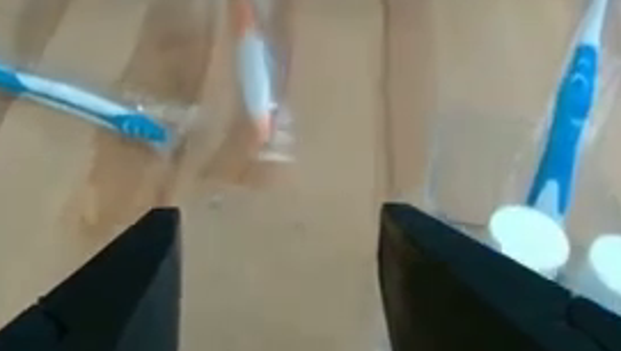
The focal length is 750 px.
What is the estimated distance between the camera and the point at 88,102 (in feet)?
1.132

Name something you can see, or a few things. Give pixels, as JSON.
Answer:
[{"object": "orange toothbrush", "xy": [255, 90]}]

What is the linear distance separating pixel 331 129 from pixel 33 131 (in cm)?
14.6

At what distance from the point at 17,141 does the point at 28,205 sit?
4.0 cm

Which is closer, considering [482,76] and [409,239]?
[409,239]

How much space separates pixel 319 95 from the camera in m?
0.398

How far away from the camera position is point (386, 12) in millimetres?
471

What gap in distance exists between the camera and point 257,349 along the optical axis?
28.3 cm

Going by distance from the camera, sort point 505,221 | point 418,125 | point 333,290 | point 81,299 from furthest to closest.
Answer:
point 418,125
point 333,290
point 505,221
point 81,299

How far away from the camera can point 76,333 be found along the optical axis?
6.7 cm

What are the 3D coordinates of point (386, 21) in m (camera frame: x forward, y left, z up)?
(0.462, -0.045, 0.095)

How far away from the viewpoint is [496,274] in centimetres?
8.5

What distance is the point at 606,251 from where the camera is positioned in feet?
0.711

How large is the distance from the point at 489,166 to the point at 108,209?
0.618 ft

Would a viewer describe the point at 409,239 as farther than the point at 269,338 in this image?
No

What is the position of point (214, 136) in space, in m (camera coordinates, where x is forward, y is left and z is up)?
(0.359, 0.047, 0.019)

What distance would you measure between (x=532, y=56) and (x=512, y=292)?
1.344 feet

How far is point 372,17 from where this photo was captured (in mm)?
463
